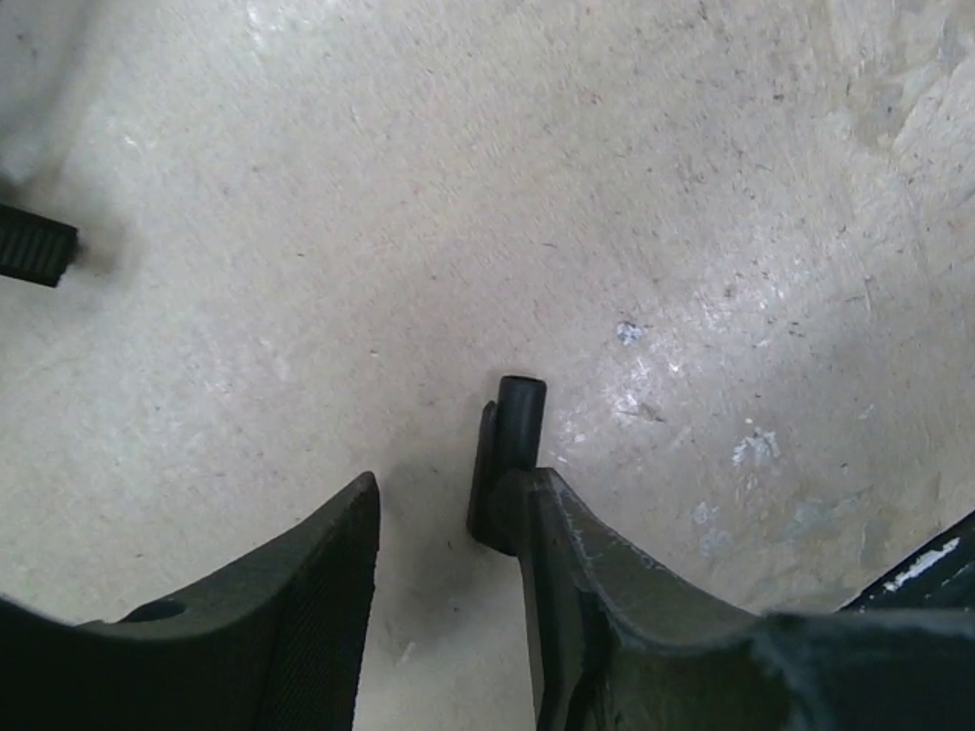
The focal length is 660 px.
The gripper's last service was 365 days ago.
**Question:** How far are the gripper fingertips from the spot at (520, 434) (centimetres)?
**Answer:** From the end effector fingertips to the spot at (520, 434) it is 1.8 centimeters.

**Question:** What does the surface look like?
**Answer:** It is a worn, light greyish-beige surface with scuffs and marks.

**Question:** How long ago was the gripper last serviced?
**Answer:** It was last serviced 365 days ago.

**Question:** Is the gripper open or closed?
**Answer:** The gripper is open.

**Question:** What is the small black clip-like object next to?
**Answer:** It is next to the tip of the right gripper finger.

